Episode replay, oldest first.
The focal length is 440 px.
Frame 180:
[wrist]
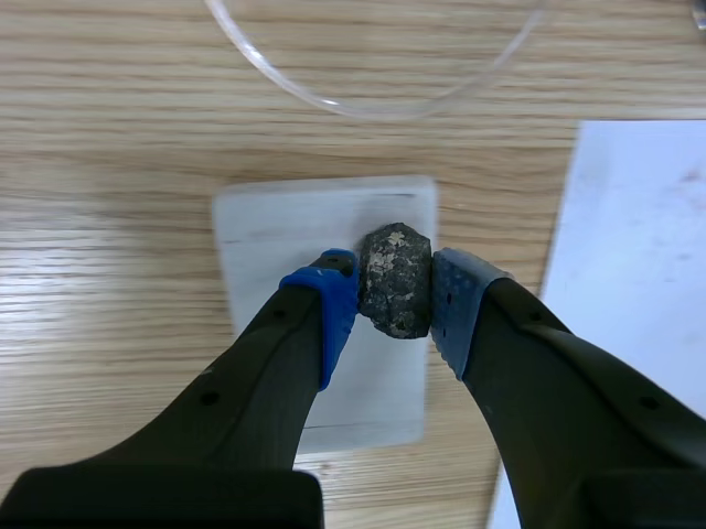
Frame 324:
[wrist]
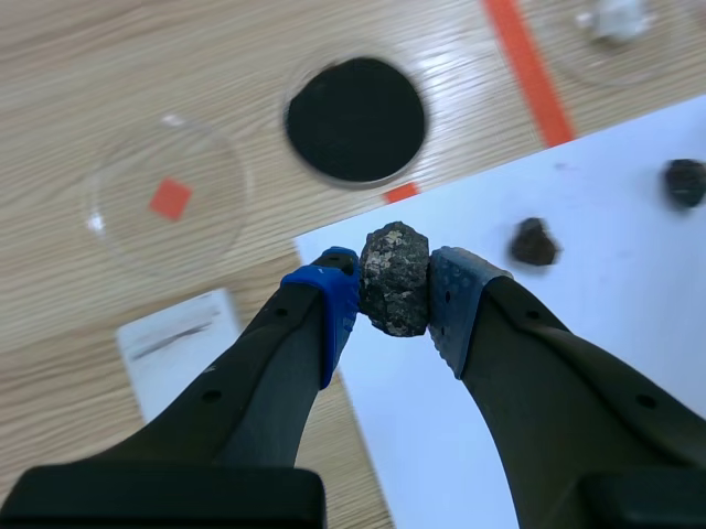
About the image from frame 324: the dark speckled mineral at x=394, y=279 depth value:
128 millimeters
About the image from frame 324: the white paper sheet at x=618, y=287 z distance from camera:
243 millimeters
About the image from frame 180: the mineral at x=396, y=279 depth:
128 millimeters
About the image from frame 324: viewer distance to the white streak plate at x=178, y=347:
223 millimeters
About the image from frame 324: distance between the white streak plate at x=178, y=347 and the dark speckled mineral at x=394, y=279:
144 millimeters
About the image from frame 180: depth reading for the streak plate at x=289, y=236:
117 millimeters
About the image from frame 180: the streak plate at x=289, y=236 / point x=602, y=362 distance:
79 millimeters
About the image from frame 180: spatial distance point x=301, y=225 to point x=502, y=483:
161 millimeters
